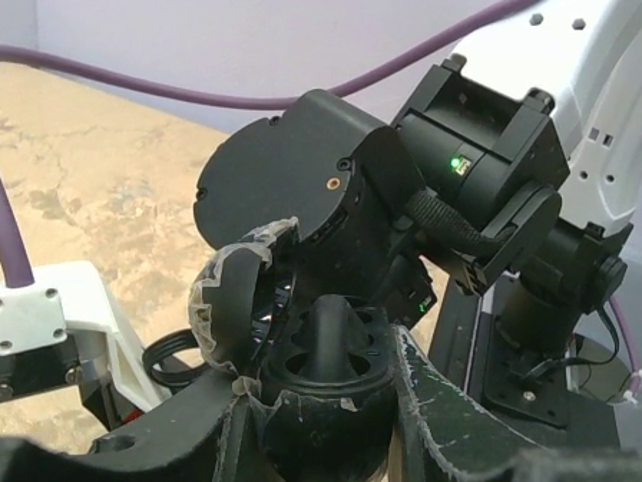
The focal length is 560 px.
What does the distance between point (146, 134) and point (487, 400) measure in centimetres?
53.4

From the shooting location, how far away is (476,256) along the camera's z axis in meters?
0.224

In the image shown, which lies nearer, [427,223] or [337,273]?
[337,273]

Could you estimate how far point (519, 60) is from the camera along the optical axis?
0.779 feet

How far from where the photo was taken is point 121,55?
85.3 centimetres

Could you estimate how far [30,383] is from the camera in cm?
17.9

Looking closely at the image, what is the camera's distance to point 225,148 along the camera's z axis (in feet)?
0.627

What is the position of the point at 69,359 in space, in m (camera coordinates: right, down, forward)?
(-0.079, 0.038, 0.183)

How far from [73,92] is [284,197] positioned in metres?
0.738

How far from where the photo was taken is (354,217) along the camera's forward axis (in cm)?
17.4

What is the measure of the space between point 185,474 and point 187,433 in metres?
0.021

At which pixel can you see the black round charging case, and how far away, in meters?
(328, 436), 0.092 meters

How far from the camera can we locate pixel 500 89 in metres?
0.236

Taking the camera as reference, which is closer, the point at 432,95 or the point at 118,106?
the point at 432,95

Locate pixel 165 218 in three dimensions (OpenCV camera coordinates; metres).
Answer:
(-0.155, -0.022, 0.576)

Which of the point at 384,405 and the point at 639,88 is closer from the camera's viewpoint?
the point at 384,405

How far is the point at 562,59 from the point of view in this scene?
22.9 cm

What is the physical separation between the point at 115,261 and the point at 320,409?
17.70 inches
